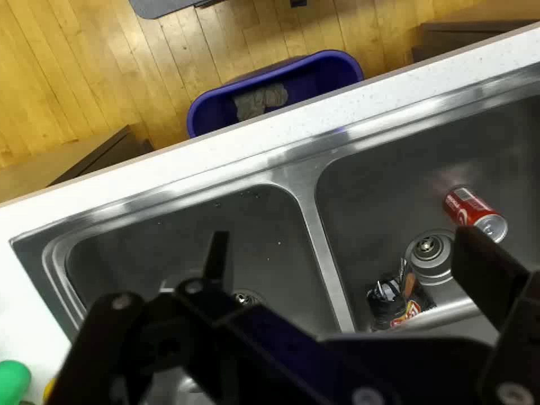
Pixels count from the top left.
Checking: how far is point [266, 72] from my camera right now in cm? approx. 84.1 cm
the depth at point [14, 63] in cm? approx. 127.8 cm
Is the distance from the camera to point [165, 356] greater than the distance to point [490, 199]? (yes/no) no
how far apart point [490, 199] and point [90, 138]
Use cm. approx. 118.1 cm
